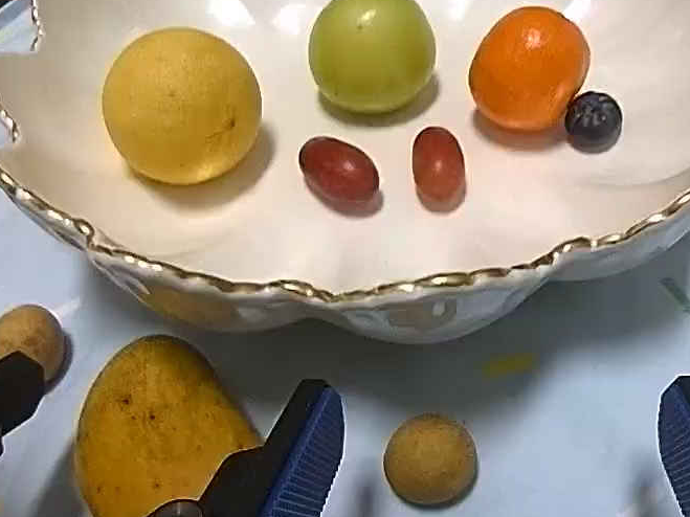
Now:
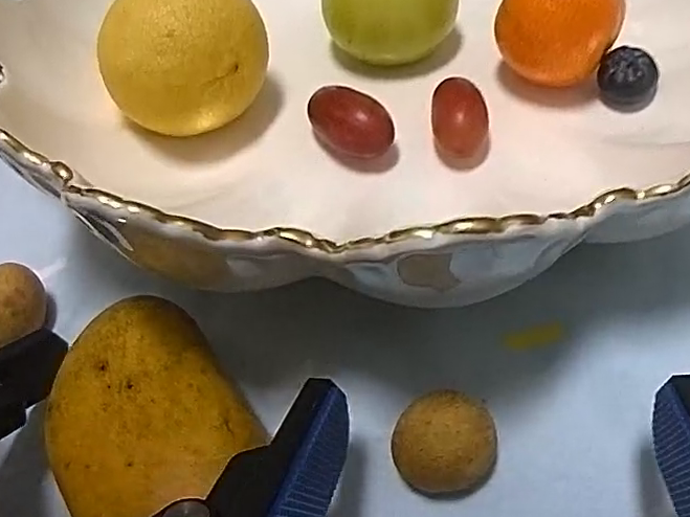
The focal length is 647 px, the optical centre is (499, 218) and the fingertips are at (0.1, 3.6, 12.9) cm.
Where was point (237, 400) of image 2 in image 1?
[247, 426]
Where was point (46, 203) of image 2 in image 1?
[62, 250]
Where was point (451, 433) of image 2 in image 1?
[436, 452]
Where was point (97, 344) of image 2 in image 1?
[119, 380]
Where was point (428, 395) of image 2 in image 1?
[415, 418]
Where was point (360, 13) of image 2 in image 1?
[345, 68]
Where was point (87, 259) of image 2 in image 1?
[101, 299]
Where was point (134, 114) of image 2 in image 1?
[139, 165]
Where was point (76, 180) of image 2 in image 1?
[101, 239]
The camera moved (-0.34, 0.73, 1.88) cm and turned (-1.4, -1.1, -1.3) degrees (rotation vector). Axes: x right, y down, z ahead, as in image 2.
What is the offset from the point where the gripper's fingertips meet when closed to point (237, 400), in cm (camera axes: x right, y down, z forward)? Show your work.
Match in image 1: (247, 426)
Lens distortion: too large to triangulate
Depth ≈ 12.2 cm
Right of the camera ≈ -5.4 cm
Down from the camera ≈ 3.8 cm
From the fingertips = (right, down, depth) - fingertips = (-5.4, 3.8, 12.2) - (0.1, 3.6, 12.9) = (-5.5, 0.2, -0.7) cm
Between the fingers? no
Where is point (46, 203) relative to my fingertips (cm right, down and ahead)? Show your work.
Match in image 1: (62, 250)
Lens distortion: too large to triangulate
Depth ≈ 18.1 cm
Right of the camera ≈ -15.5 cm
Down from the camera ≈ -0.5 cm
From the fingertips = (right, down, depth) - fingertips = (-15.5, -0.5, 18.1) - (0.1, 3.6, 12.9) = (-15.6, -4.1, 5.2) cm
Between the fingers? no
